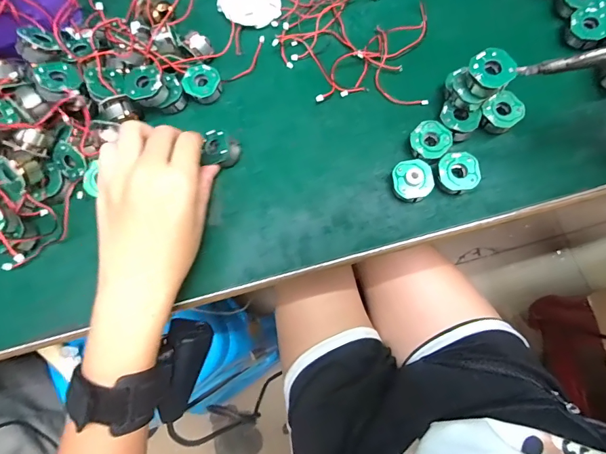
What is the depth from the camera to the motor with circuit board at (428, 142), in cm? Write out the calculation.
Edge pixels: (408, 140), (453, 140)
True size across the view ≈ 3.7 cm
Size in the image = 453 - 408 = 45 px
Focal length ≈ 380 px
Distance = focal length * true size / size in the image = 380 * 3.7 / 45 = 31.2 cm
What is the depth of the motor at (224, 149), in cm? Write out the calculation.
Edge pixels: (202, 150), (241, 150)
True size across the view ≈ 3.4 cm
Size in the image = 241 - 202 = 39 px
Distance = focal length * true size / size in the image = 380 * 3.4 / 39 = 33.1 cm
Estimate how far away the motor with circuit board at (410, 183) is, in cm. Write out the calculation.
Edge pixels: (391, 180), (434, 180)
True size across the view ≈ 3.4 cm
Size in the image = 434 - 391 = 43 px
Distance = focal length * true size / size in the image = 380 * 3.4 / 43 = 30.0 cm
